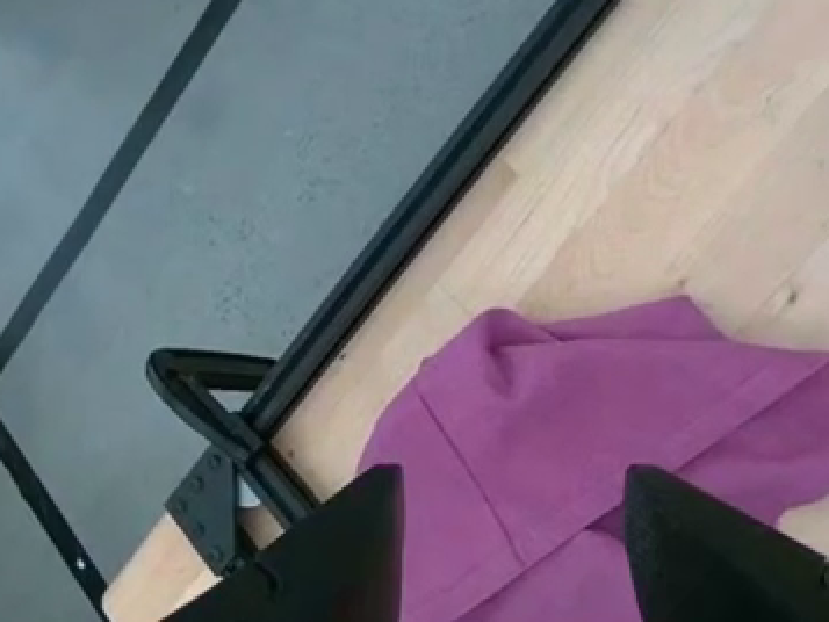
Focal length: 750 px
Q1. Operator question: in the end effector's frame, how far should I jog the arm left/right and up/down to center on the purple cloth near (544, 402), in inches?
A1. Right by 1.4 inches, down by 3.2 inches

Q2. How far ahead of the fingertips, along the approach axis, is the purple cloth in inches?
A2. 9.4 inches

